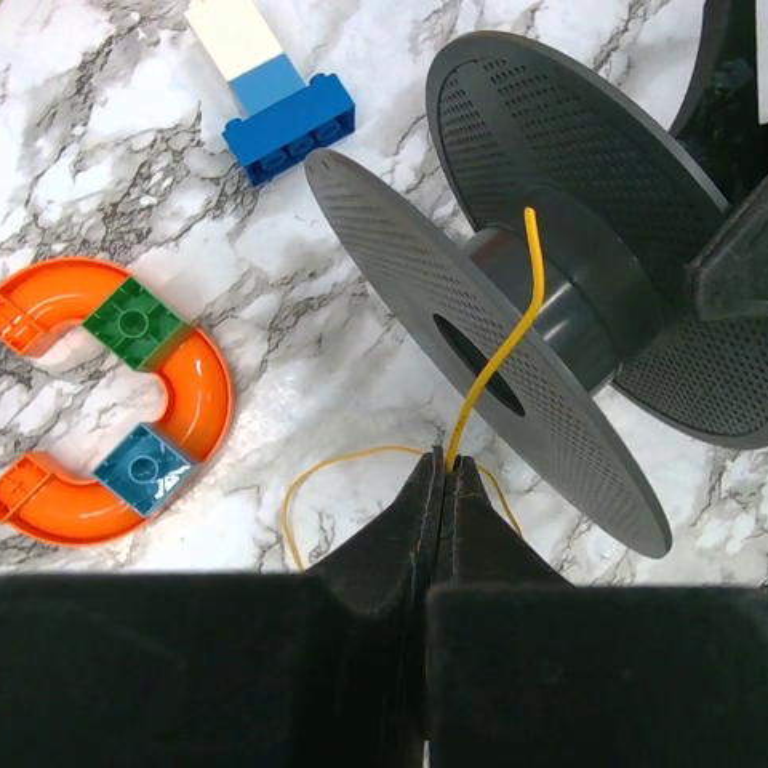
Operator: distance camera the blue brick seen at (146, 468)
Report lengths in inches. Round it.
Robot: Roughly 11 in from the viewpoint.
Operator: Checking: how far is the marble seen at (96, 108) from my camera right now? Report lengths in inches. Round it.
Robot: It's about 12 in away.
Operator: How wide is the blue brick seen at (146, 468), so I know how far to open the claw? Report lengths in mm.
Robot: Probably around 34 mm.
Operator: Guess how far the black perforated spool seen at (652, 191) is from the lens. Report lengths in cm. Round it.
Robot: It's 17 cm away.
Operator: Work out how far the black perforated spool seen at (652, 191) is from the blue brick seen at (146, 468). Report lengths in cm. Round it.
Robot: About 25 cm apart.
